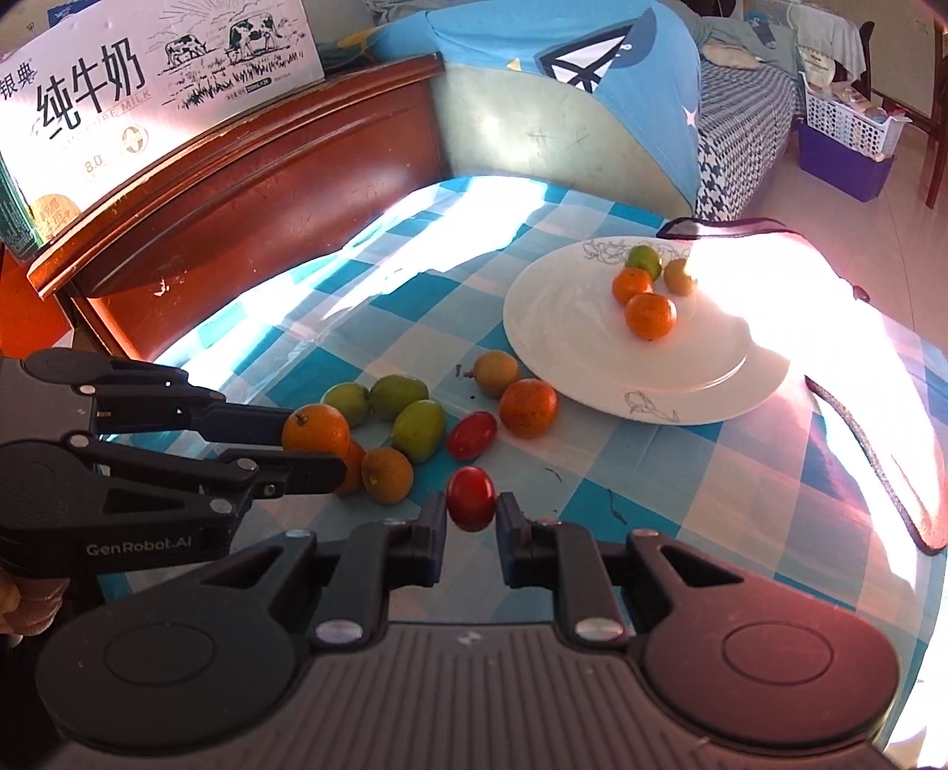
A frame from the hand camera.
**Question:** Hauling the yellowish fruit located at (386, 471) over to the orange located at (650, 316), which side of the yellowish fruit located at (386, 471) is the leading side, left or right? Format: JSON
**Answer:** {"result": "right"}

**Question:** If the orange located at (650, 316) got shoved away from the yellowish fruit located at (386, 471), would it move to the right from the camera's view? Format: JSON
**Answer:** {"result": "yes"}

